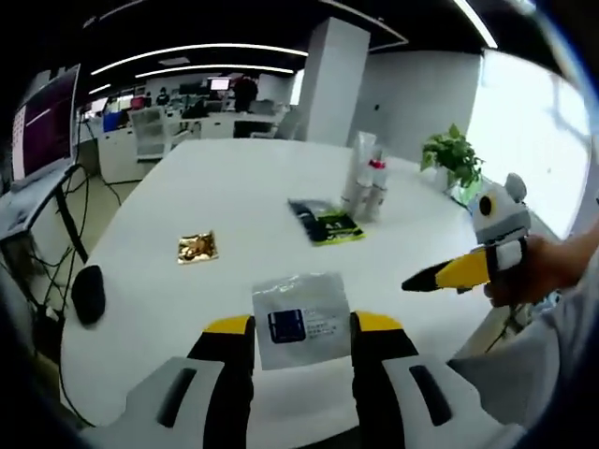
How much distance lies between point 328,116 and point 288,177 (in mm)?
2505

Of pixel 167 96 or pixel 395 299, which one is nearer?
pixel 395 299

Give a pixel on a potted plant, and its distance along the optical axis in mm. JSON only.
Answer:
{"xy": [455, 154], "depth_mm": 746}

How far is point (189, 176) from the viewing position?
48.9cm

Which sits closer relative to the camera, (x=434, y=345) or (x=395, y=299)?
(x=434, y=345)

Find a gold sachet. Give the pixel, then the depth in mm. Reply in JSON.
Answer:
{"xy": [197, 247], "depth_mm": 277}

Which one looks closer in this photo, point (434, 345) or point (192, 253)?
point (434, 345)

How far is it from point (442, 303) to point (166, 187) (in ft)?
2.125

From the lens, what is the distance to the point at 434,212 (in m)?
0.573

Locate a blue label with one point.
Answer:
[298,318]

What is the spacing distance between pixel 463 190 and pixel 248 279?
1.193 m

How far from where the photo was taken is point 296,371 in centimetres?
15.9

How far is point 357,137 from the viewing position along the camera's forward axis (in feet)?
1.178

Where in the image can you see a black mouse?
(89, 293)

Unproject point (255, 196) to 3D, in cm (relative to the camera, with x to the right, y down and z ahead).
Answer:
(-10.7, -6.3, 44.0)

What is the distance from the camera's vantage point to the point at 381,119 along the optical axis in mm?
2737

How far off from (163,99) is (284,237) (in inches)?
226.18

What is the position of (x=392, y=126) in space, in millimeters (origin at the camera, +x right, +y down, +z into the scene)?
(1384, -1513, 2580)

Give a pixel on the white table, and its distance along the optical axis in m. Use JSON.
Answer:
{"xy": [234, 187], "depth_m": 0.466}

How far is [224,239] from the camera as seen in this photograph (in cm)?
30.5

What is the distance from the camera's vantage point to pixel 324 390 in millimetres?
144

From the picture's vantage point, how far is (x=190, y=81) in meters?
3.479

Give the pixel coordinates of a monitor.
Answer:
[42, 122]
